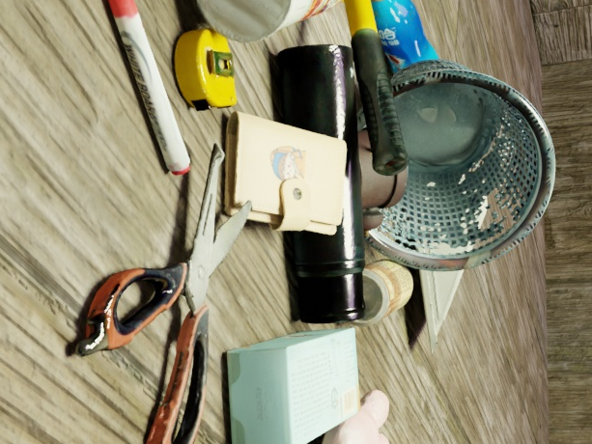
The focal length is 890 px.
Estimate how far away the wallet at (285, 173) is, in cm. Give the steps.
Edge pixels: (284, 123), (284, 231)
Real span across the view ≈ 8.6 cm
Span in pixels = 231 - 123 = 108 px
Depth = focal length · real span / span in pixels = 890 · 8.6 / 108 = 70.9 cm
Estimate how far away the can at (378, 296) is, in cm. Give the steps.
Edge pixels: (377, 260), (377, 321)
Real span across the view ≈ 6.4 cm
Span in pixels = 321 - 260 = 61 px
Depth = focal length · real span / span in pixels = 890 · 6.4 / 61 = 93.4 cm
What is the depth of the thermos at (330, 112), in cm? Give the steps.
Edge pixels: (314, 44), (326, 322)
Real span across the view ≈ 25.3 cm
Span in pixels = √((326 - 314)² + (322 - 44)²) = 278 px
Depth = focal length · real span / span in pixels = 890 · 25.3 / 278 = 81.0 cm
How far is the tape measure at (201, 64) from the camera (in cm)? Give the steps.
Edge pixels: (205, 28), (205, 109)
Real span across the view ≈ 5.8 cm
Span in pixels = 109 - 28 = 81 px
Depth = focal length · real span / span in pixels = 890 · 5.8 / 81 = 63.7 cm
